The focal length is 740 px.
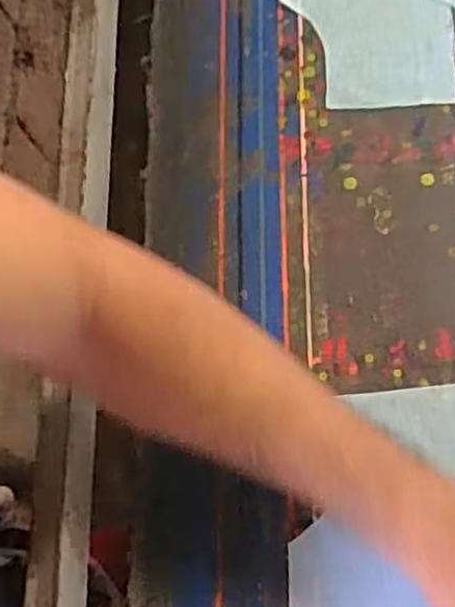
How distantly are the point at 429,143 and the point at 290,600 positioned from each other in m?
0.343

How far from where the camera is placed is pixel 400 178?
21.44 inches

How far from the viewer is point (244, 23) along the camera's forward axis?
2.021 ft

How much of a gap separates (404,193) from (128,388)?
0.266 meters

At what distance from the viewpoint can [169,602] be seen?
1.535 feet

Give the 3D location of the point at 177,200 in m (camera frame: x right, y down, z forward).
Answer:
(-0.035, -0.076, 0.572)

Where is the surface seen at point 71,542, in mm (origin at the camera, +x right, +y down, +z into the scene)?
(-95, 148, 464)

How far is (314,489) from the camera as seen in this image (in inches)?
15.58

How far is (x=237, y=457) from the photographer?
1.339 ft

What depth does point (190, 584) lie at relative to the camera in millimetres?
468

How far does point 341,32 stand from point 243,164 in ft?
0.449

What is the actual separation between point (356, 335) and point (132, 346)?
0.621ft

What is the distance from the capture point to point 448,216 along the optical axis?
527 millimetres

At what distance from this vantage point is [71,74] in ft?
2.045

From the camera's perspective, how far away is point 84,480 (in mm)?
476

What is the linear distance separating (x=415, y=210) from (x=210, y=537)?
0.272 m

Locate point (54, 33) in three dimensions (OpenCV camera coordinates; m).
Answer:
(-0.349, -0.555, 1.653)
